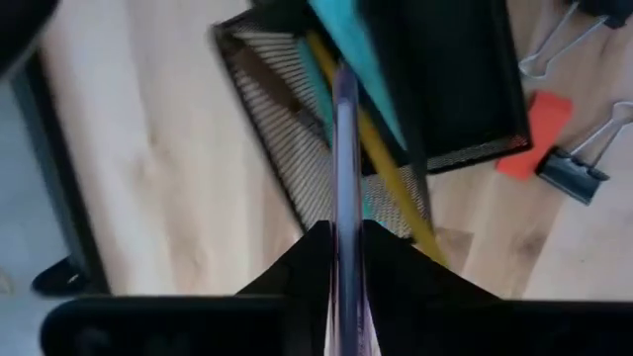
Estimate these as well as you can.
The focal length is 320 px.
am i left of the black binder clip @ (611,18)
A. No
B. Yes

B

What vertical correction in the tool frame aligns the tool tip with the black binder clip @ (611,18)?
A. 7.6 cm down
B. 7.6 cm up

B

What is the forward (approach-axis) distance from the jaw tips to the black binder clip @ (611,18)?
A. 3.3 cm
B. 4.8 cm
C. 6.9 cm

C

